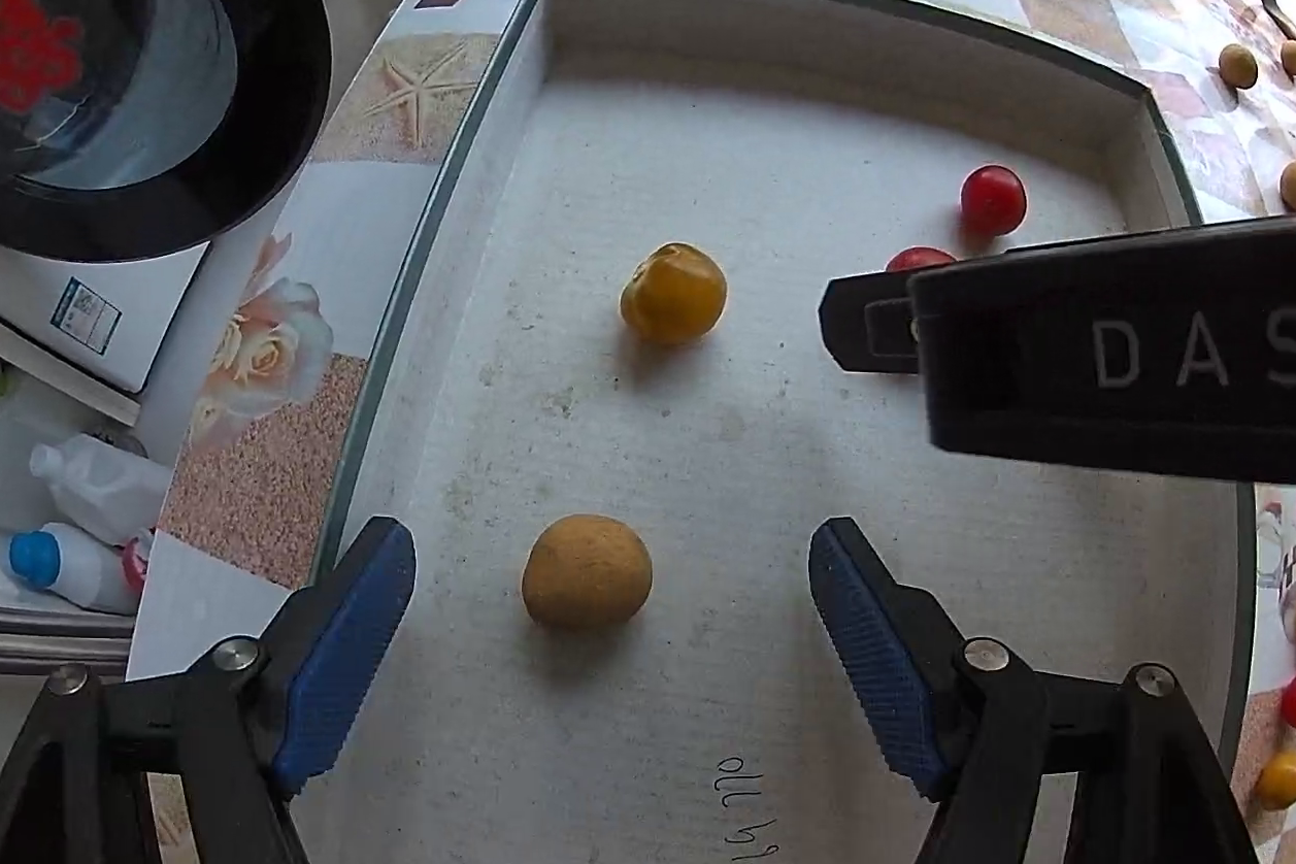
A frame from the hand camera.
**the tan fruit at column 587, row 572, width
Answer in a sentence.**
I'd say 2.5cm.

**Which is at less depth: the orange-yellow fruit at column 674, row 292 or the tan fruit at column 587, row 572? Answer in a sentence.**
The tan fruit is closer to the camera.

